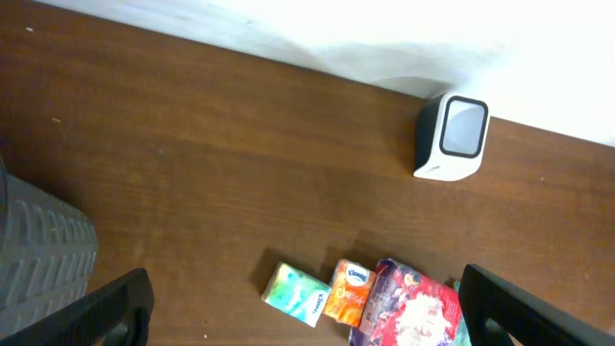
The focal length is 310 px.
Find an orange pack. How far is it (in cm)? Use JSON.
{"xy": [353, 278], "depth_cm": 42.2}
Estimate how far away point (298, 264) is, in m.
0.431
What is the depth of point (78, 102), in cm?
39.7
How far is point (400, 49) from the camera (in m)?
0.430
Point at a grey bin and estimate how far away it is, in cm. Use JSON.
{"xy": [48, 234], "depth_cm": 22.7}
